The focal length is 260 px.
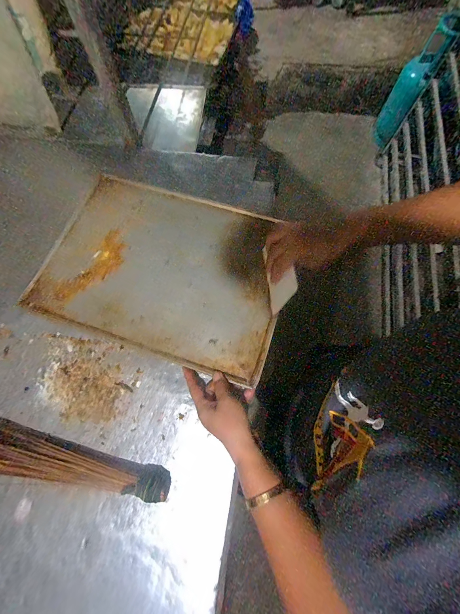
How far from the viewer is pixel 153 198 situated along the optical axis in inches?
21.34

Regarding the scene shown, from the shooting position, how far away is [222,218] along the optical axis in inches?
20.58

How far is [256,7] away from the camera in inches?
73.53

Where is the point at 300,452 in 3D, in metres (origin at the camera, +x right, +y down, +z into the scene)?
(0.094, 0.194, 0.343)

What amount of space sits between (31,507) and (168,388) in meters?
0.297

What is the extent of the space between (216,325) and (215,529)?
0.301m

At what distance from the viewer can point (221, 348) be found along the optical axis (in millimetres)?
428

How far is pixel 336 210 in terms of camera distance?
408 millimetres

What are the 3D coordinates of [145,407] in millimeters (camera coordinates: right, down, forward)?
(-136, 160, 412)

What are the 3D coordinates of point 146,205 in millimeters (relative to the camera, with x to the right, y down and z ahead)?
(-175, -211, 538)

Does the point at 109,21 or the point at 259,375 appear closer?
the point at 259,375

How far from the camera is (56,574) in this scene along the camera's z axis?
0.381 meters

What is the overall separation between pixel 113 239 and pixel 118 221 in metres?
0.051

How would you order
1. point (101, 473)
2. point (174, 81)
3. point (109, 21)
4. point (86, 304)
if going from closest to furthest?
point (101, 473) → point (86, 304) → point (109, 21) → point (174, 81)

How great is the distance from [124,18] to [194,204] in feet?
3.631

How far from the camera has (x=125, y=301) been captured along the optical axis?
46.1cm

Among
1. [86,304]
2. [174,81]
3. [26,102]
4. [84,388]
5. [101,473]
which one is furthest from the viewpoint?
[174,81]

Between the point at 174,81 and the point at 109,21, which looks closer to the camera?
the point at 109,21

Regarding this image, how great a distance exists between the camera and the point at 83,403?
0.407 m

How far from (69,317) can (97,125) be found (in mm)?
432

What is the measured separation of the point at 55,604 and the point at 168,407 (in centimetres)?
30.2

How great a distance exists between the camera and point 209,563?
357 millimetres

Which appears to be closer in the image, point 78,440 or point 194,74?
point 78,440
